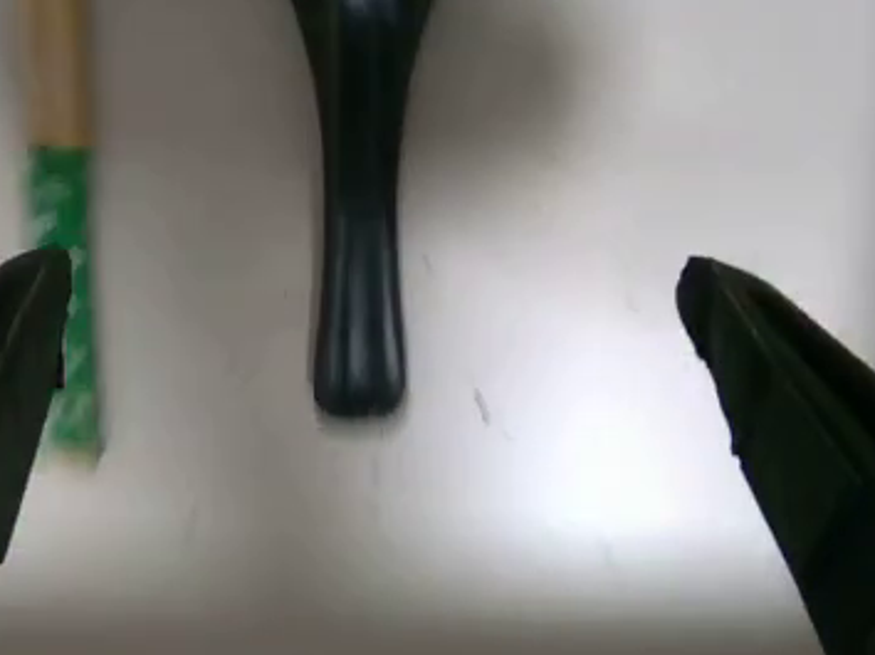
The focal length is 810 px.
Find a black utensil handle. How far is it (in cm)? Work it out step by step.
Pixel: (359, 352)
Endpoints: (325, 170), (396, 172)
Span in pixels = √((396 - 325)² + (172 - 170)²) = 71 px
True span ≈ 1.5 cm
Depth = focal length × true span / span in pixels = 810 × 1.5 / 71 = 17.1 cm
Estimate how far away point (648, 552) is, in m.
0.20
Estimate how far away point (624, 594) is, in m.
0.20
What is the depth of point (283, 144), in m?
0.17
